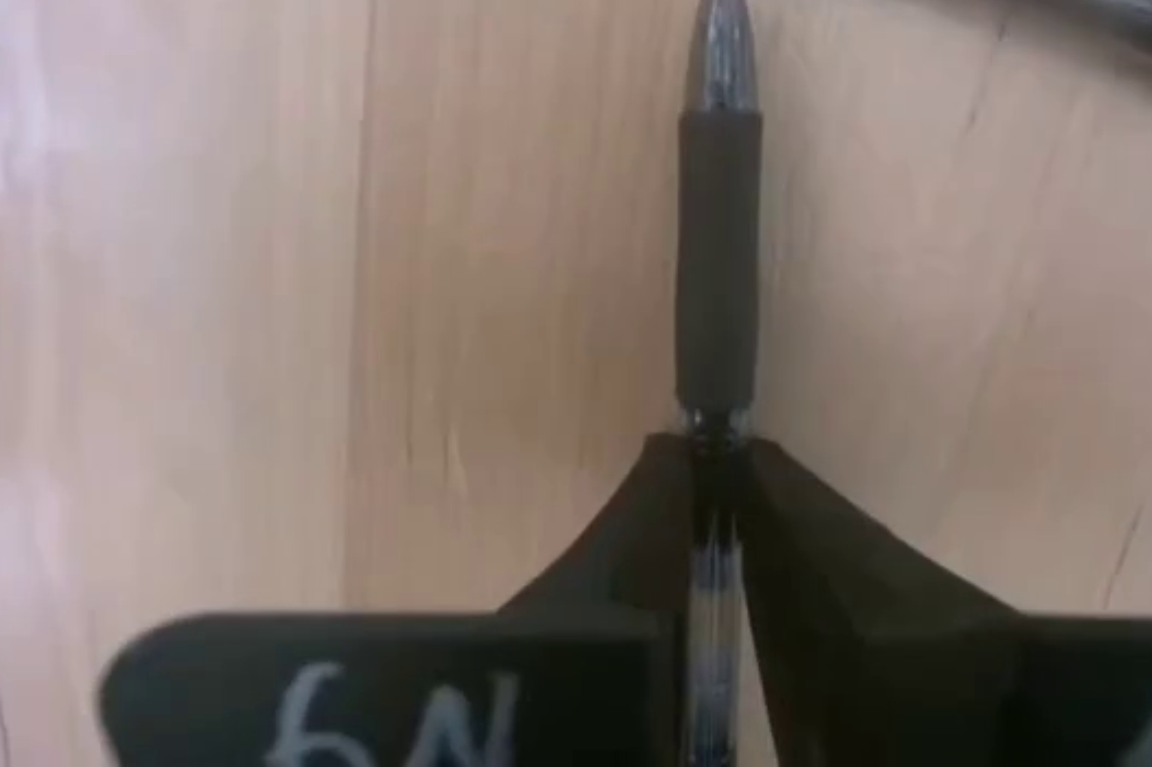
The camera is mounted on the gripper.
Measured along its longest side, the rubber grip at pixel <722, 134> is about 0.034 m.
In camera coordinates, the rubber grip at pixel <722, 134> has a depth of 0.078 m.
